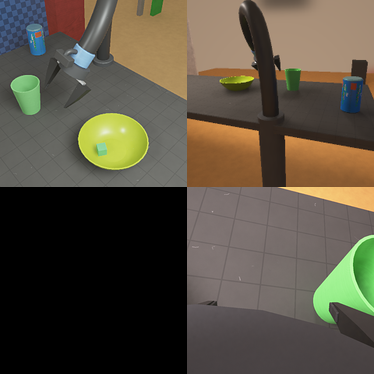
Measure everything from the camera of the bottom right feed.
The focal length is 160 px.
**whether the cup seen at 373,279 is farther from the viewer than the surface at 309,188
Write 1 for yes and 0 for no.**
0

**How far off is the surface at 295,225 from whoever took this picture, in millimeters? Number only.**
273

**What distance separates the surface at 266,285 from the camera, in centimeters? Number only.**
22.5

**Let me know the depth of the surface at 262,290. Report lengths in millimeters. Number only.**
221

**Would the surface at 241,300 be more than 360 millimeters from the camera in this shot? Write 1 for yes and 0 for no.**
0

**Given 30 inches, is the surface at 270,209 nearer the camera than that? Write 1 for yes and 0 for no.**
1

